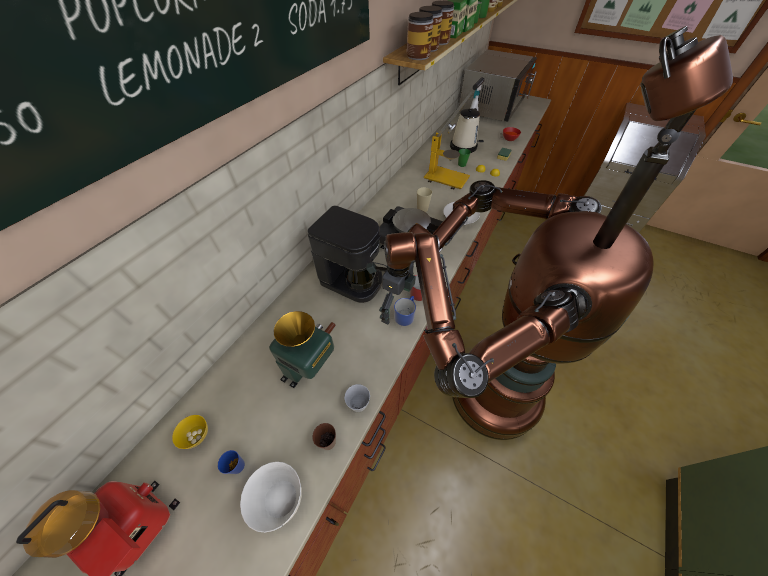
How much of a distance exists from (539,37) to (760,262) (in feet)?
8.615

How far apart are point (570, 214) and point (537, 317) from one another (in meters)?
0.445

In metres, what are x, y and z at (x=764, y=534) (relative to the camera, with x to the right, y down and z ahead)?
(1.381, 0.895, 1.155)

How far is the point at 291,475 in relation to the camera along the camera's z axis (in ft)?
3.009

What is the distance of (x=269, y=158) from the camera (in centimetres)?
103.1

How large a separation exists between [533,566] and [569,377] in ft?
3.455

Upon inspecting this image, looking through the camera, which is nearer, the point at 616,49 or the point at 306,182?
the point at 306,182

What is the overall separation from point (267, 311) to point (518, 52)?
9.182ft

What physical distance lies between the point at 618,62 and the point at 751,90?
2.696ft

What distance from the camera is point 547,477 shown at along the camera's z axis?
1720 mm

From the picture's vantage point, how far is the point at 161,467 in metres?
0.964

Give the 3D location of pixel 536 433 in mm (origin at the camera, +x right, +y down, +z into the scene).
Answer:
(891, 850, 1858)

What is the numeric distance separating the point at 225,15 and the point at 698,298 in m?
3.355

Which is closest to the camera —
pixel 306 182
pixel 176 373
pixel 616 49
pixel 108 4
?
pixel 108 4

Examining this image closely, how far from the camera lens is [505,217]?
3.060 meters

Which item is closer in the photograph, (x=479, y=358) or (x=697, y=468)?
(x=479, y=358)

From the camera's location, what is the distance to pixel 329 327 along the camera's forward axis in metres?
1.142

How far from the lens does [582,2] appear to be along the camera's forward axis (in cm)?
218.7

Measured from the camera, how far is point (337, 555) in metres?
1.525

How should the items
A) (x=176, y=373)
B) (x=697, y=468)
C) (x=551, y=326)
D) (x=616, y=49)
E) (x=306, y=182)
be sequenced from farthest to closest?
(x=616, y=49) → (x=697, y=468) → (x=306, y=182) → (x=176, y=373) → (x=551, y=326)

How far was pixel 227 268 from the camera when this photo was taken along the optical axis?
3.457 feet

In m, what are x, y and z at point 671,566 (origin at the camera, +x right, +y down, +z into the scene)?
(1.321, 1.279, 1.462)

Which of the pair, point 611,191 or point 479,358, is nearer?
point 479,358
